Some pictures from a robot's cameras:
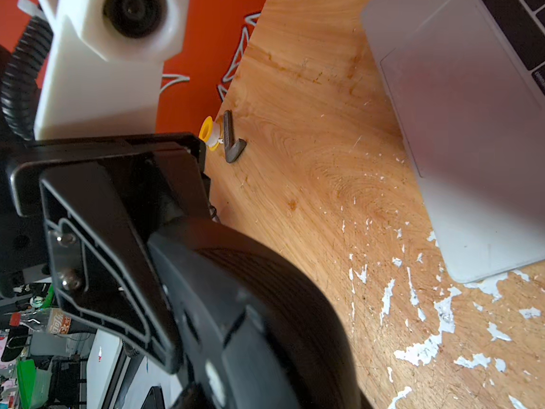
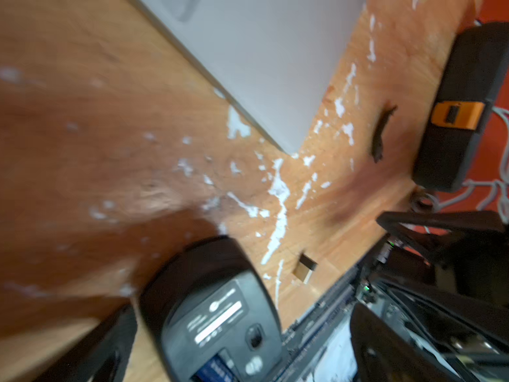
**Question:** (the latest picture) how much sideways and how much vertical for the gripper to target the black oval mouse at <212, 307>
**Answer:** Left by 1.1 cm / up by 0.5 cm

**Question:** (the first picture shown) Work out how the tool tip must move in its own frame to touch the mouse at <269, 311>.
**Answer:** Left by 0.1 cm / up by 4.1 cm / back by 1.0 cm

